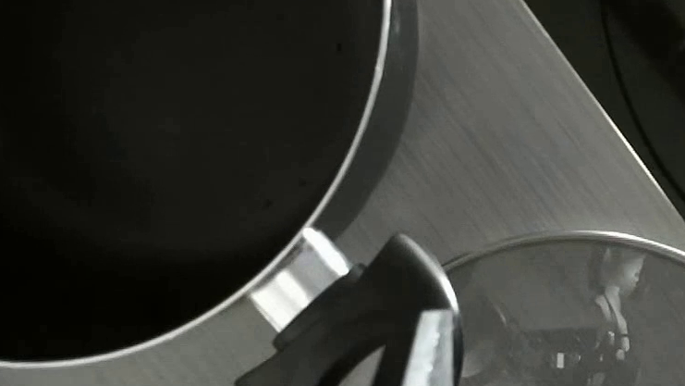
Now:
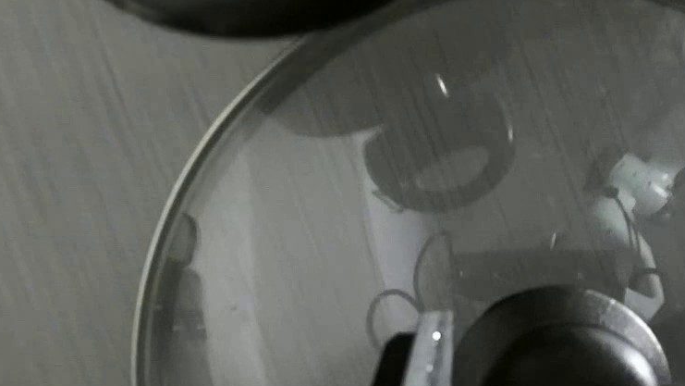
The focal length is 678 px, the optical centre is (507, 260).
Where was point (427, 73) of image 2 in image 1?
hidden
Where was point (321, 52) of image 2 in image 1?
hidden
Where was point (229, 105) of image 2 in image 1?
hidden
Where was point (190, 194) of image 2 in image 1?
out of view
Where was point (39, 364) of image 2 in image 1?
out of view
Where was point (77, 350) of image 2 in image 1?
out of view
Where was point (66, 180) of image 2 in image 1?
out of view
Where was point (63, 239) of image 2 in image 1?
out of view
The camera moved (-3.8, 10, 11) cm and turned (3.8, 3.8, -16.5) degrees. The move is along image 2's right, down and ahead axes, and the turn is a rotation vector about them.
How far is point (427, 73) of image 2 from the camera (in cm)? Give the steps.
Match in image 1: hidden, so can't triangulate
Depth by eye ≈ 21.2 cm
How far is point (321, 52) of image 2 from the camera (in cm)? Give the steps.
Match in image 1: hidden, so can't triangulate
Depth by eye ≈ 21.2 cm
